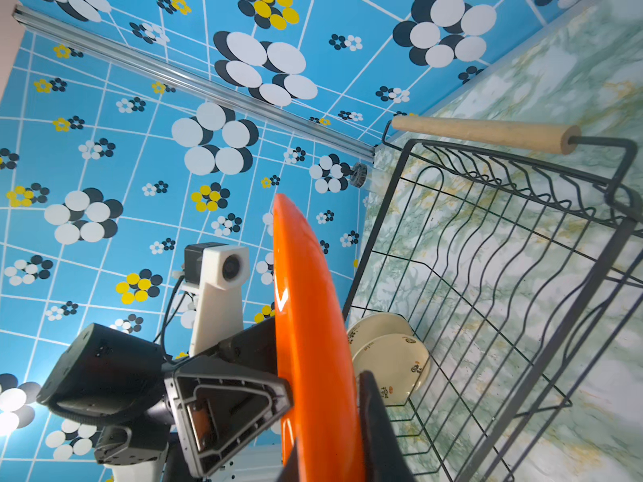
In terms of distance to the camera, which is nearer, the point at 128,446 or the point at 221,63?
the point at 128,446

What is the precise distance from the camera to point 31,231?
685mm

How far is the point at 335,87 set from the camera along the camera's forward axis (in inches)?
27.03

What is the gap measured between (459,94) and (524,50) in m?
0.141

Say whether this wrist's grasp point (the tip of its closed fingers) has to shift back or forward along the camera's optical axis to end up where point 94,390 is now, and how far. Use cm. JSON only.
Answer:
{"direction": "forward", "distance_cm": 12.5}

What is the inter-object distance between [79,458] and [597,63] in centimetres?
123.6

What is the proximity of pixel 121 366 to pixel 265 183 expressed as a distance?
67.3 cm

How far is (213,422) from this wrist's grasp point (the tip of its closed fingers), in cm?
14.3

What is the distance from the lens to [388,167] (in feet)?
2.563

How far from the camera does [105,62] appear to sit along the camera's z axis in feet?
2.393

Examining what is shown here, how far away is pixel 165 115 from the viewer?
2.527 ft

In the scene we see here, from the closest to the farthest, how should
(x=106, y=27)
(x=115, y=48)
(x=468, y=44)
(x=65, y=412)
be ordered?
1. (x=65, y=412)
2. (x=468, y=44)
3. (x=106, y=27)
4. (x=115, y=48)

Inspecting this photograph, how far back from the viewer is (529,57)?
40.8cm

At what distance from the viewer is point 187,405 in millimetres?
188

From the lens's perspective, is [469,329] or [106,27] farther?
[106,27]

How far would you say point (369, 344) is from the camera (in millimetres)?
473

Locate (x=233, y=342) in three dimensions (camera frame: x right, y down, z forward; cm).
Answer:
(-7.1, 7.9, 23.1)

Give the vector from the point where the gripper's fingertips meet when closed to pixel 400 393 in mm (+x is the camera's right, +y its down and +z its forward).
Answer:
(145, 222, 411)

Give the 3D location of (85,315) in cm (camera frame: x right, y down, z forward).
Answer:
(-57.8, 17.1, 71.3)

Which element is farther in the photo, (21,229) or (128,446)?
(21,229)

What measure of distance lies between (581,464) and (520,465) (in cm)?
7.3

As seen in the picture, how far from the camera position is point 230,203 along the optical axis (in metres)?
0.819

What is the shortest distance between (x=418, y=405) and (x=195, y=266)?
1.563 feet

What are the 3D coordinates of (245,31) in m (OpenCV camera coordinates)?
(-0.161, -0.424, 0.584)

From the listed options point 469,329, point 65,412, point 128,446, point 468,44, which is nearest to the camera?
point 65,412

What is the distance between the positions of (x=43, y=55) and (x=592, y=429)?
3.952ft

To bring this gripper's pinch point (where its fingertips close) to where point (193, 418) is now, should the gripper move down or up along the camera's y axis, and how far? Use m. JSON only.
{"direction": "down", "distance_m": 0.061}
